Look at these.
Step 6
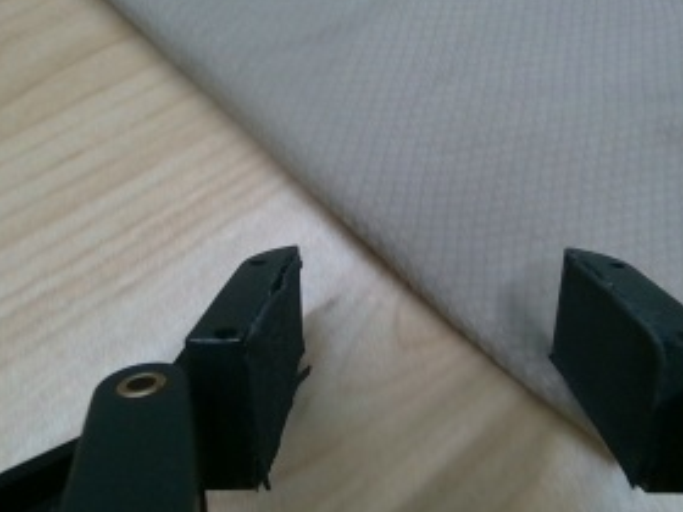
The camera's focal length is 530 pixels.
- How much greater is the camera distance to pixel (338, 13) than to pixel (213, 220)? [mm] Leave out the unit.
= 24
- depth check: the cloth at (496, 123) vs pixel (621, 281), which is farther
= cloth at (496, 123)
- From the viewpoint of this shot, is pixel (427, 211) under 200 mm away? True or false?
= True
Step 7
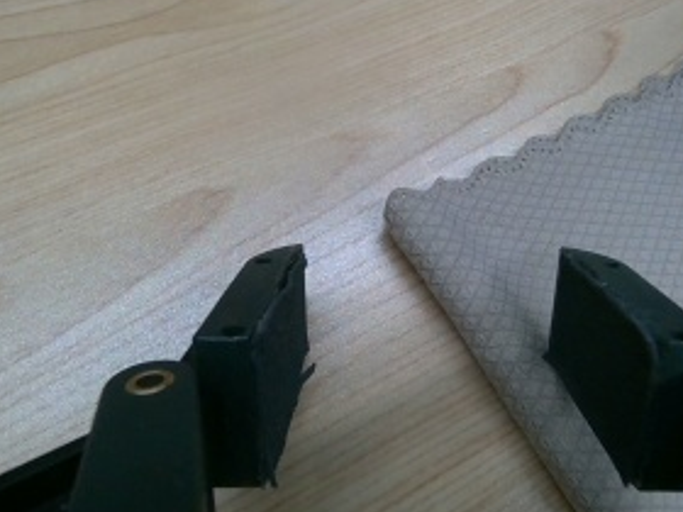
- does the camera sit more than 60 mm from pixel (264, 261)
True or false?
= True
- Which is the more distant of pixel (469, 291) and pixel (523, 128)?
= pixel (523, 128)
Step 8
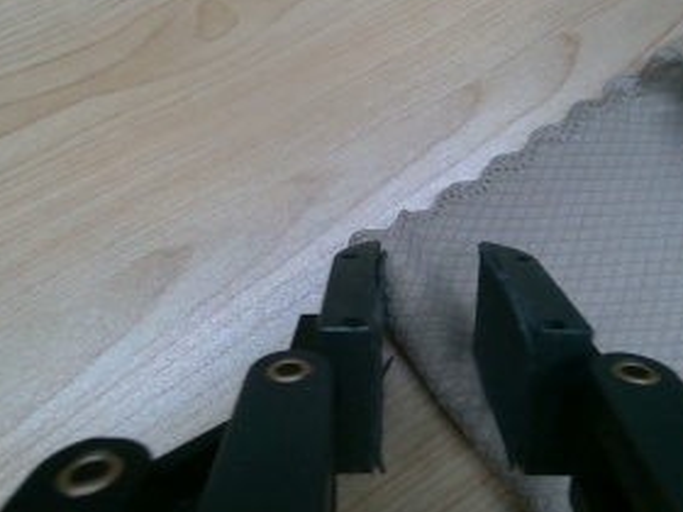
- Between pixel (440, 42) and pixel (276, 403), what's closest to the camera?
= pixel (276, 403)
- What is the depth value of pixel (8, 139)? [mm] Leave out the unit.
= 132
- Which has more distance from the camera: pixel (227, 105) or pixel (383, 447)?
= pixel (227, 105)
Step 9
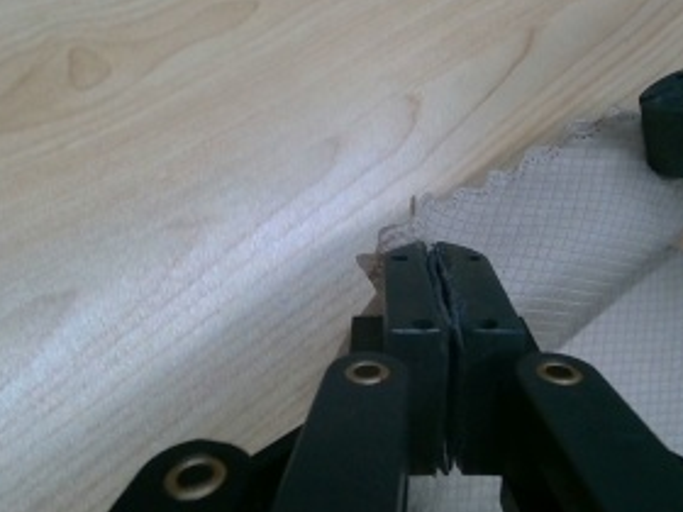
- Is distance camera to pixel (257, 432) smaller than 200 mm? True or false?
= True
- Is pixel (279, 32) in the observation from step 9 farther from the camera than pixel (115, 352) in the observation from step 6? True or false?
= True
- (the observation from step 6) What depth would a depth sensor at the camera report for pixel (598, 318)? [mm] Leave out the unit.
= 75
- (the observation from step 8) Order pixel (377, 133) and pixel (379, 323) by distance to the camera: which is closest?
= pixel (379, 323)
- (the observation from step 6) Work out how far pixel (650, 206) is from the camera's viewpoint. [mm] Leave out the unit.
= 117
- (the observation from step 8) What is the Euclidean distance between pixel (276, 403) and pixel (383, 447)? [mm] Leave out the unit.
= 48
